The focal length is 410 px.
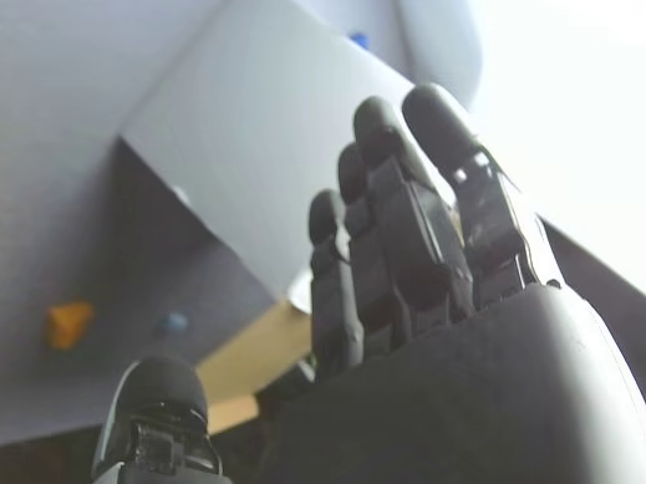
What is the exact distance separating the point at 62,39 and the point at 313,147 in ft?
0.478

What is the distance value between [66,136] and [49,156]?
0.056ft

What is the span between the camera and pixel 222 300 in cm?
55.0

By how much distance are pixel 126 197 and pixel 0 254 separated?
91 millimetres

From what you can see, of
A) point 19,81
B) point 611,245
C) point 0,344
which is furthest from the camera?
point 611,245

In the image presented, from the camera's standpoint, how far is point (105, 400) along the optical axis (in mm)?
513

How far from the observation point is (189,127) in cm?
28.3

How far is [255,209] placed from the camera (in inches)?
9.97

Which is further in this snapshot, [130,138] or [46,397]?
[46,397]

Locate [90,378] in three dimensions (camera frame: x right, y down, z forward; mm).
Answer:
(-258, 153, 464)

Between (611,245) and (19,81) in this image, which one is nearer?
(19,81)

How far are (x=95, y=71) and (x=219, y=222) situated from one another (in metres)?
0.116

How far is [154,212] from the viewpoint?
1.214ft

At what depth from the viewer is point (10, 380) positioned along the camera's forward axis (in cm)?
38.2

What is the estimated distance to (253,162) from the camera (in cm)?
26.2

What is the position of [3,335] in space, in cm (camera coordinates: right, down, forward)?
(-25.9, 7.6, 34.5)

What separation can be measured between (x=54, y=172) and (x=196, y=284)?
21.7 centimetres

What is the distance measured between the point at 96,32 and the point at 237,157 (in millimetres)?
100

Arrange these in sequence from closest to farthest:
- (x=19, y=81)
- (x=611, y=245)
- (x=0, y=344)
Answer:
(x=19, y=81), (x=0, y=344), (x=611, y=245)

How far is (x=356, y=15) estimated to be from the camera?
1.267ft

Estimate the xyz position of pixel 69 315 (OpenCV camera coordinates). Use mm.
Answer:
(-218, 64, 366)

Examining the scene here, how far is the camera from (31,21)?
229 mm
